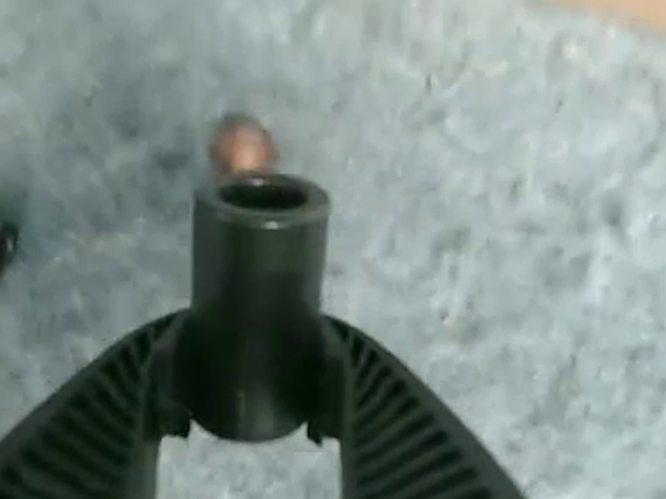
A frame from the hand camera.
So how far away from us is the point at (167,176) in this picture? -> Approx. 0.227 m
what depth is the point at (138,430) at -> Approx. 0.097 m
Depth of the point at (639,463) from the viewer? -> Approx. 0.217 m
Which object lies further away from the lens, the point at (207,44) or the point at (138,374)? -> The point at (207,44)
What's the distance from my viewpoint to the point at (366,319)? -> Approx. 0.221 m
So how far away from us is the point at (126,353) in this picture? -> Approx. 0.110 m
